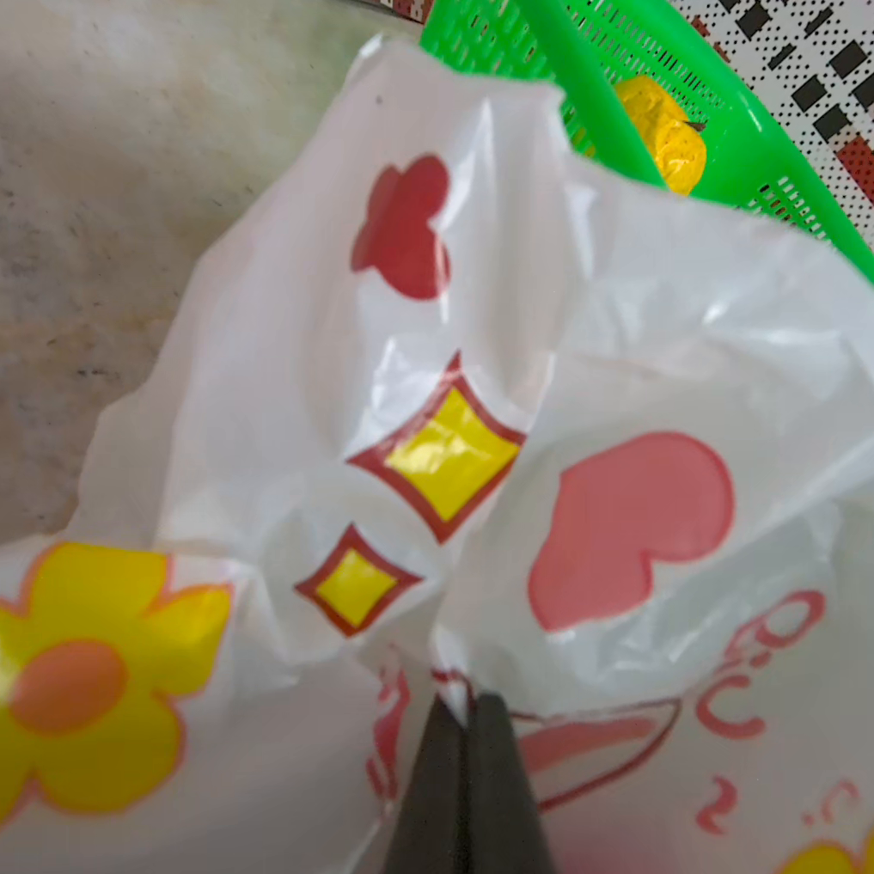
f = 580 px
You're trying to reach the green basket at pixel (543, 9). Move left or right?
right
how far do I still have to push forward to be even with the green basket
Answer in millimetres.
140 mm
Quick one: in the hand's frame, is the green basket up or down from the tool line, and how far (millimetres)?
up by 107 mm
